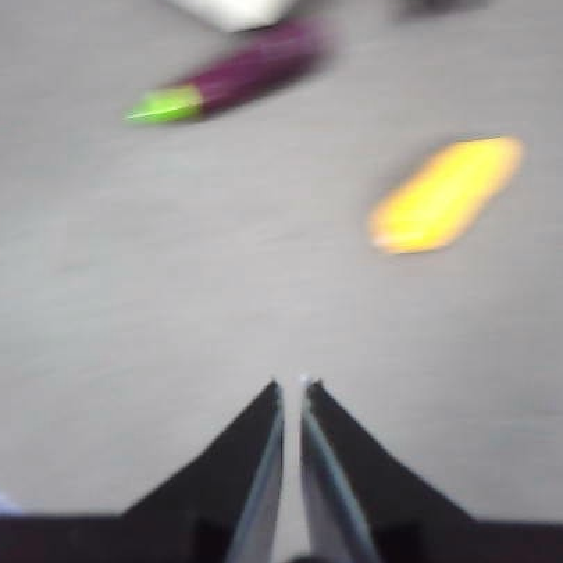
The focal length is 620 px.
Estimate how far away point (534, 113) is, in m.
0.58
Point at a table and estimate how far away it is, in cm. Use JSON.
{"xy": [54, 263], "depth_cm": 43.8}
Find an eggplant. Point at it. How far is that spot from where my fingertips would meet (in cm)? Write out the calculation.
Where the fingertips would meet: pixel (300, 395), depth ≈ 13.4 cm
Eggplant: pixel (235, 75), depth ≈ 49.6 cm
Forward = object depth − fingertip depth = 49.6 − 13.4 = 36.2 cm
Right of the fingertips ≈ -5.1 cm
Down from the fingertips ≈ -18.3 cm
Straight-line distance = √(forward² + right² + down²) = √(36.2² + (-5.1)² + (-18.3)²) = 40.9 cm
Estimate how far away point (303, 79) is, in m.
0.55
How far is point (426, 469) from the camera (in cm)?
43.0
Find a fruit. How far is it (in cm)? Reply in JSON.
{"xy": [445, 193], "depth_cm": 47.8}
